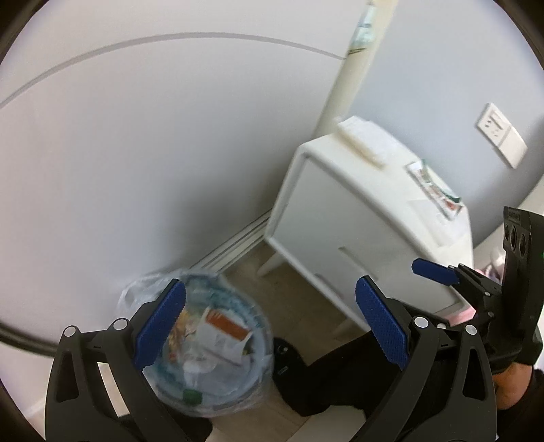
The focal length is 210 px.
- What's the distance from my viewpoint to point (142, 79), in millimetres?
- 151 mm
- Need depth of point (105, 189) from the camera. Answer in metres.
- 0.198 m
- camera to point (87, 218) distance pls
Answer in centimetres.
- 19.4 cm
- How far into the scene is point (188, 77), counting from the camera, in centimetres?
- 19.2 cm
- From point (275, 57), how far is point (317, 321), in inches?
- 30.7 in
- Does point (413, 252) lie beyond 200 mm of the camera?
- yep
